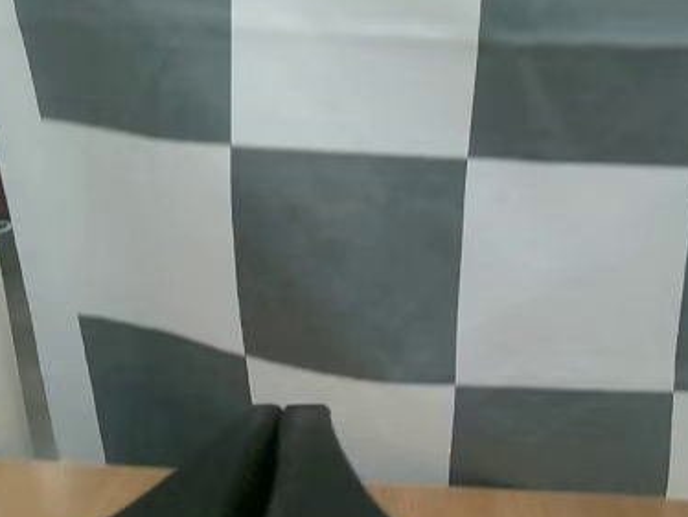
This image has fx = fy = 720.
Where along the depth axis is point (670, 240), counting from the camera?
roughly 477 millimeters
Where along the depth axis is point (681, 76), counting from the camera?
roughly 451 millimeters
Where along the depth axis is point (668, 63), counting from the camera?
roughly 449 millimeters
Where along the depth axis is point (184, 492), counting from the camera?
roughly 94 millimeters
Where along the depth axis is point (587, 151), counting from the camera?
roughly 467 millimeters
Where along the depth axis is point (676, 153), counting from the camera?
roughly 464 millimeters
I'm wondering how far point (681, 76) is from point (670, 240).
roughly 107 millimeters
